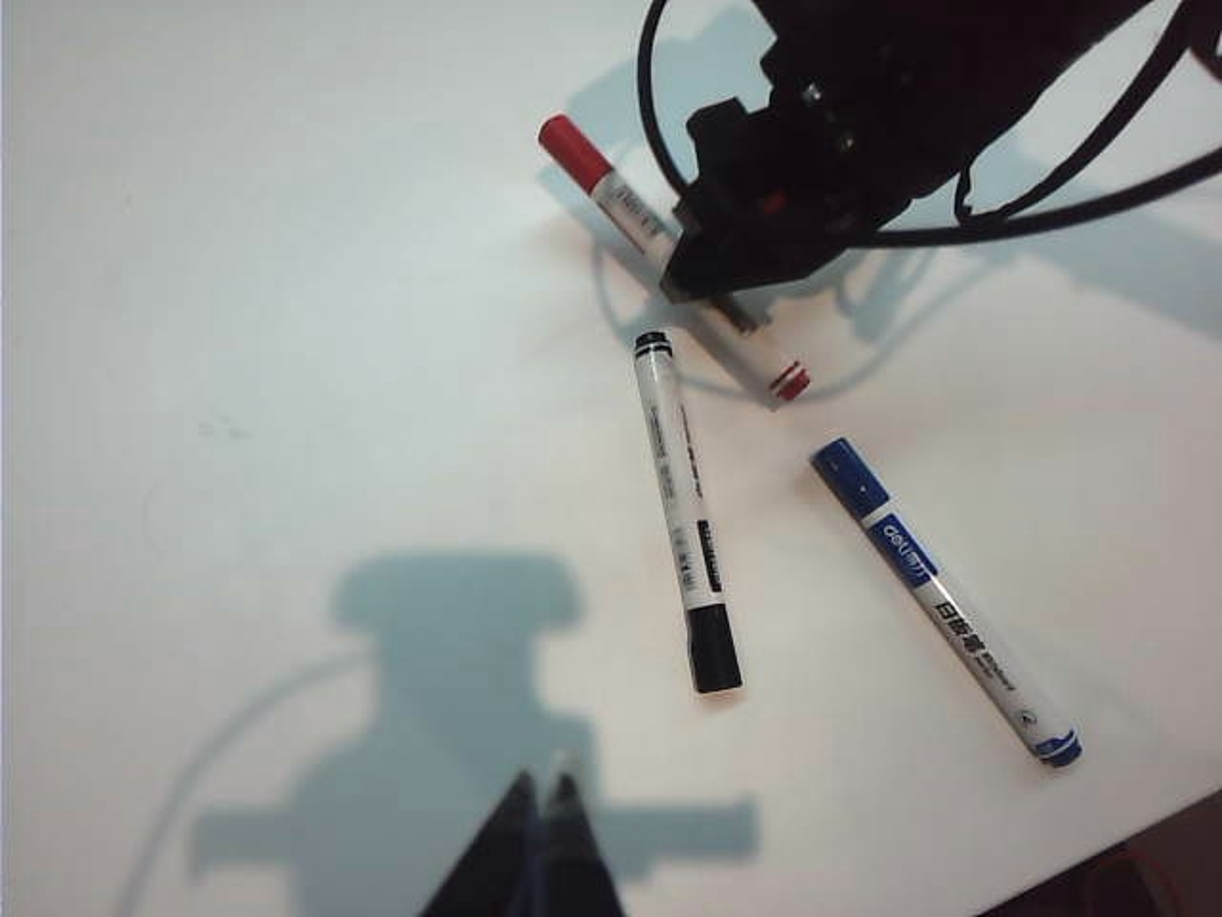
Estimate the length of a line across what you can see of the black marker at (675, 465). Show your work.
True size ≈ 14.4 cm
Edges: (649, 333), (720, 693)
Size in the image = √((720 - 649)² + (693 - 333)²) = 367 px
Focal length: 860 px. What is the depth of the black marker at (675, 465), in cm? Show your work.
Distance from the camera = focal length × true size / size in the image = 860 × 14.4 / 367 = 33.7 cm
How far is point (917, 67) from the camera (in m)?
0.235
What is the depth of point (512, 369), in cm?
36.3
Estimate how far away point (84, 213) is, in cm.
37.5
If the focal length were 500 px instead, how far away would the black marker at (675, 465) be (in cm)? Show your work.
Distance from the camera = focal length × true size / size in the image = 500 × 14.4 / 367 = 19.6 cm
